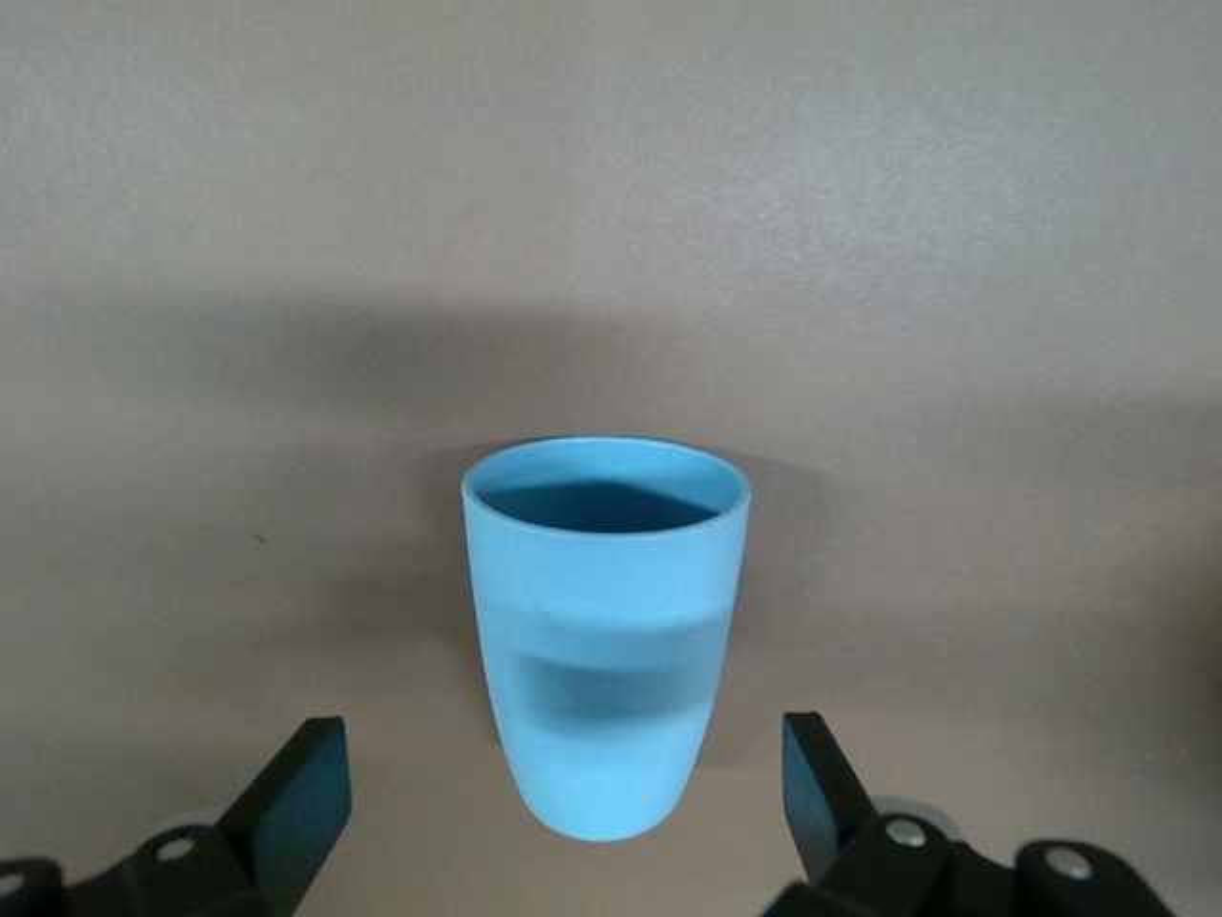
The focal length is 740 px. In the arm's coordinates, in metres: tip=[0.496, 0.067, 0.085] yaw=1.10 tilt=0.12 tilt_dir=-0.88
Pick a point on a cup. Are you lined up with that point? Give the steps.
Cup: pixel (604, 539)
Spot straight below the gripper: (582, 644)
Offset right in the picture ≈ 0.006 m
Offset up in the picture ≈ 0.031 m
Picture right, in the arm's axes = (cos(yaw), sin(yaw)) = (cos(1.10), sin(1.10)) = (0.454, 0.891)
Picture up, in the arm's axes = (-sin(yaw), cos(yaw)) = (-0.891, 0.454)
Move = offset right * picture right + offset up * picture up = 0.006 * (0.454, 0.891) + 0.031 * (-0.891, 0.454) = (-0.025, 0.019) m
New position = tip + move = (0.496, 0.067) + (-0.025, 0.019) = (0.471, 0.086) m
Length of the move = sqrt((-0.025)^2 + 0.019^2) = 0.031 m
Lined up (within 0.02 m)? 0.031 >= 0.02, so no
